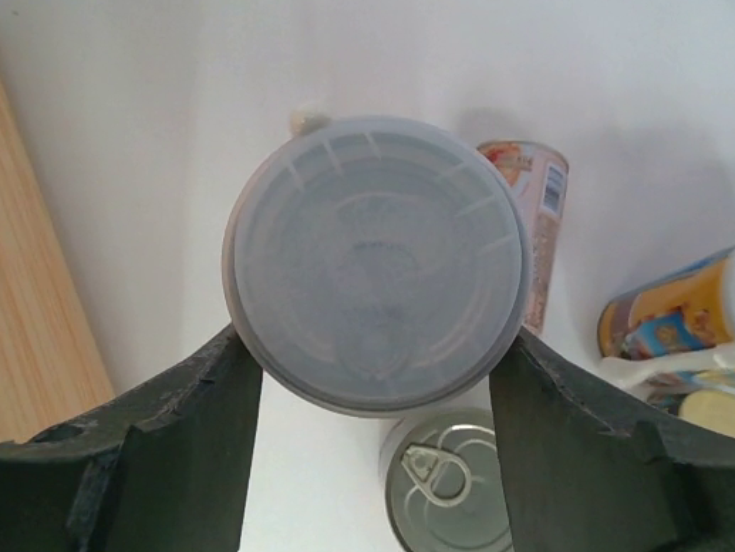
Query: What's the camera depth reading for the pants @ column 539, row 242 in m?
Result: Not in this picture.
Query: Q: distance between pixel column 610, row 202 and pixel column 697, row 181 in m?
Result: 0.070
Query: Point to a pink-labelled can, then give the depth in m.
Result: column 539, row 209, 0.324 meters
